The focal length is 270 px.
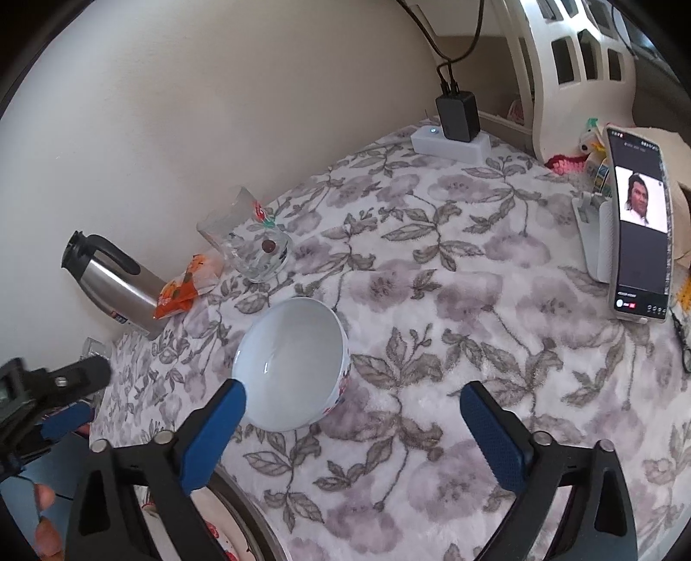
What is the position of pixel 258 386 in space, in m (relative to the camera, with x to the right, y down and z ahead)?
(-0.084, 0.076, 0.224)

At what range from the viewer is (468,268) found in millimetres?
227

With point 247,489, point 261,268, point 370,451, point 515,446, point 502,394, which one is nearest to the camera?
point 515,446

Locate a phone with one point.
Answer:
[639, 225]

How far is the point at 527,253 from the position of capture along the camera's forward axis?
207mm

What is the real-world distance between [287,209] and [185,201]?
0.226 m

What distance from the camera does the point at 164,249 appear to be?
0.475 metres

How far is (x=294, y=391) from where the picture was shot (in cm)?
22.1

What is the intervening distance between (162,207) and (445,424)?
1.918 feet

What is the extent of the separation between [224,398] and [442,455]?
156 millimetres

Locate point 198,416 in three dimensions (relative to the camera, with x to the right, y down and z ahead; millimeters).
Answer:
(-54, 40, 77)

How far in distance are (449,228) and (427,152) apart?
0.163 m

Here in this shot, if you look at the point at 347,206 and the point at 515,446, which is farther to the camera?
the point at 347,206

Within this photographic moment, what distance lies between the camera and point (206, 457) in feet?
0.226

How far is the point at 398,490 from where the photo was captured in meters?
0.162

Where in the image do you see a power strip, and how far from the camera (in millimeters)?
(454, 143), 288 millimeters

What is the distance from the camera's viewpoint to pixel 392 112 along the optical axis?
41.3 centimetres

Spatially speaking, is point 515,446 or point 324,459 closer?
point 515,446

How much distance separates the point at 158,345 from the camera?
42.0 cm
